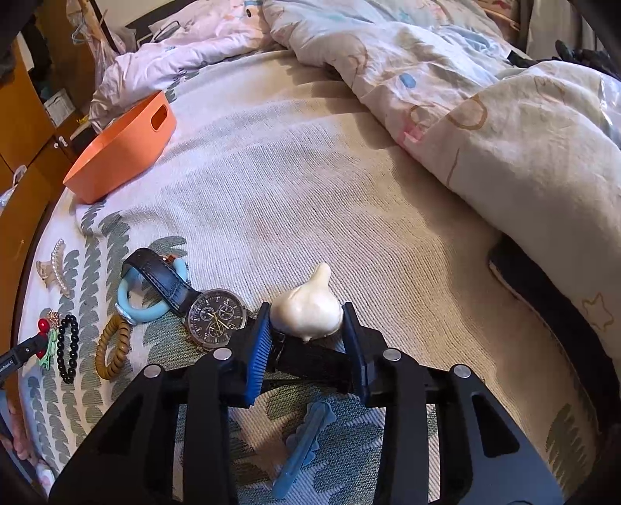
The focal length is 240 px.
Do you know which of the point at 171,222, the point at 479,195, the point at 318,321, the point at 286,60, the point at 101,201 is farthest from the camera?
the point at 286,60

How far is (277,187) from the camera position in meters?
0.197

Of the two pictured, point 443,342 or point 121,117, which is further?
point 121,117

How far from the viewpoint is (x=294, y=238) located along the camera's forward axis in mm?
166

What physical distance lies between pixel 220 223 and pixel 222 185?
3.8 centimetres

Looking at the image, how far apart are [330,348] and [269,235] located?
9.4cm

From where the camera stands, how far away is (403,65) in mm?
188

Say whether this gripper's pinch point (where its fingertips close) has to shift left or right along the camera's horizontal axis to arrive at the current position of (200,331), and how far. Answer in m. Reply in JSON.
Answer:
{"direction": "left", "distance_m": 0.062}

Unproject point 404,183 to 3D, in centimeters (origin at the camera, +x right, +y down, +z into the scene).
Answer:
(7.8, -5.3, 17.7)

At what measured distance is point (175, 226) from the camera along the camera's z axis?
0.188 m

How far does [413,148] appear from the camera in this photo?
0.556 ft

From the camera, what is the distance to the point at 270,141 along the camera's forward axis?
0.214m

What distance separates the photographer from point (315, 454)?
87mm

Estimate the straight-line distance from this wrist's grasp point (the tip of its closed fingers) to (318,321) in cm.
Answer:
2.8

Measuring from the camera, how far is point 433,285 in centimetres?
13.4

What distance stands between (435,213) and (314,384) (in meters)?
0.140

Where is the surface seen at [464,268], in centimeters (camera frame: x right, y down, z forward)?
(10.7, 1.3, 13.8)

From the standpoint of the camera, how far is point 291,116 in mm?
250

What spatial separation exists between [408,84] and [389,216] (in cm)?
14.1

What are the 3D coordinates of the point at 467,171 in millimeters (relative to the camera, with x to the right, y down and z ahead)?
(110, -53, 131)

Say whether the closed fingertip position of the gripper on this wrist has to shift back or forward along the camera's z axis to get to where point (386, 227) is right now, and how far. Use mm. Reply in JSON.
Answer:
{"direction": "forward", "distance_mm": 27}

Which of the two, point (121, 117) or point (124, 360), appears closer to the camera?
point (124, 360)

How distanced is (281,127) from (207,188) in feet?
0.342

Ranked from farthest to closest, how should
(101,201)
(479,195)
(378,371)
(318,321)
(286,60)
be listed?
(286,60) > (101,201) > (479,195) > (318,321) > (378,371)

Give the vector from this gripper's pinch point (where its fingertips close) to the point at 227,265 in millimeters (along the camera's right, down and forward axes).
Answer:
(-55, -26, 29)

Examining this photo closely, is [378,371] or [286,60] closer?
[378,371]

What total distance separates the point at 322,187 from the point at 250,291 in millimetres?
96
